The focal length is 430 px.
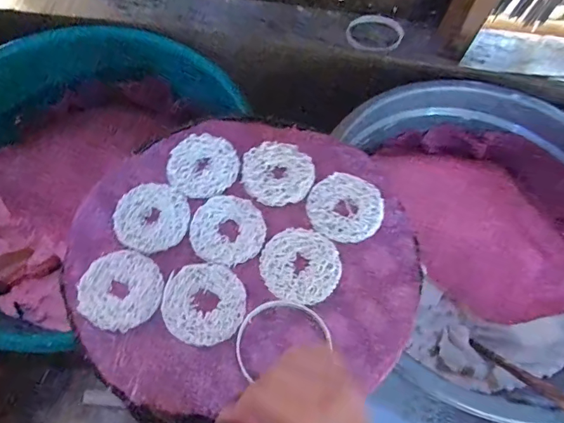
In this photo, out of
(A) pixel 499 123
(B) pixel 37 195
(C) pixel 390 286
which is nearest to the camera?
(C) pixel 390 286

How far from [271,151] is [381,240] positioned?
0.524ft

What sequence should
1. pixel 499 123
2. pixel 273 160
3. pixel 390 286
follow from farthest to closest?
pixel 499 123, pixel 273 160, pixel 390 286

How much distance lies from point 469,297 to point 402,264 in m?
0.159

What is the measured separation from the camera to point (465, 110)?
24.78 inches

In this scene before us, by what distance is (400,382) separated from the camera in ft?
1.955

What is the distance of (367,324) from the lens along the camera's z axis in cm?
42.4

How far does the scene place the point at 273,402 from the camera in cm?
31.5

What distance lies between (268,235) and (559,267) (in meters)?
0.404

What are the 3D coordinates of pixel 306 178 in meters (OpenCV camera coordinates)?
(0.027, -0.038, 0.495)

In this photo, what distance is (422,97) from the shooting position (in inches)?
23.46

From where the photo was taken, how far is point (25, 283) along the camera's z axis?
0.541 metres

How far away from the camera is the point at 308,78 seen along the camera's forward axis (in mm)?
674

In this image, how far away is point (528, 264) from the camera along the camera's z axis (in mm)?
598

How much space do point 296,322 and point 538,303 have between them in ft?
1.078

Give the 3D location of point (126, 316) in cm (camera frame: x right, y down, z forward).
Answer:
(-15.2, 10.3, 40.9)

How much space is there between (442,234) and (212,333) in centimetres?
35.1

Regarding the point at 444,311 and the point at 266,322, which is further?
the point at 444,311

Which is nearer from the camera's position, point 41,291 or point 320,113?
point 41,291

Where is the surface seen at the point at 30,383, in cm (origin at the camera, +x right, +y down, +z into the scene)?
(-32.0, 21.9, 52.4)

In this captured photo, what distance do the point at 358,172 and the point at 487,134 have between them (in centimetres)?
25.5

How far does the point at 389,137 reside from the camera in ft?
2.101
